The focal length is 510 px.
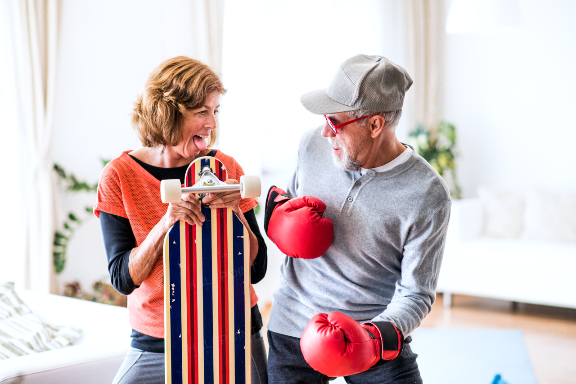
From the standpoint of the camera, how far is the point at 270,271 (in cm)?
389

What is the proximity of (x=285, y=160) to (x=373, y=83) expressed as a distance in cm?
266

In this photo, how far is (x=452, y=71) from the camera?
5.09 m

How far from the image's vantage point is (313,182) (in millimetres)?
1550

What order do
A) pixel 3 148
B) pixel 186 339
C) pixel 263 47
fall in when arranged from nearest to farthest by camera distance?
pixel 186 339 < pixel 3 148 < pixel 263 47

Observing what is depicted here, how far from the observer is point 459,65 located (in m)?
5.04

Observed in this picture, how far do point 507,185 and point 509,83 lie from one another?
948mm

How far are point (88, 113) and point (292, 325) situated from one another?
2323 millimetres

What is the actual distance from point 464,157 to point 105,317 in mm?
4046

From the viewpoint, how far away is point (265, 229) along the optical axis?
1530mm

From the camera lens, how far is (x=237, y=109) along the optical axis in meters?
3.60

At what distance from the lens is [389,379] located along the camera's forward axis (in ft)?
4.58

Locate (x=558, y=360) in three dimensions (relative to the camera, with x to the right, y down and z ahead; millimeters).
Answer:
(1563, 972, 2939)

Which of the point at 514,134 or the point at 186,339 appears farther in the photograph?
the point at 514,134

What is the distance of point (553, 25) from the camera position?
14.7 ft

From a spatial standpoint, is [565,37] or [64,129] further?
[565,37]

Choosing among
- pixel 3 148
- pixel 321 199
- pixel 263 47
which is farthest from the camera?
pixel 263 47

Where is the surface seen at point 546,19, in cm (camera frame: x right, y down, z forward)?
(228, -153, 450)

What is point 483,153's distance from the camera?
4977mm

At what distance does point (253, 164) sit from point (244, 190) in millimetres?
2477

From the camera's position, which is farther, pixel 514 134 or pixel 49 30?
pixel 514 134

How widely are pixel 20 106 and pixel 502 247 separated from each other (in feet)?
10.9

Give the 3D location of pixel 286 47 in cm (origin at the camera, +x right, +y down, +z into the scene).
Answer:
(-1, -109, 386)
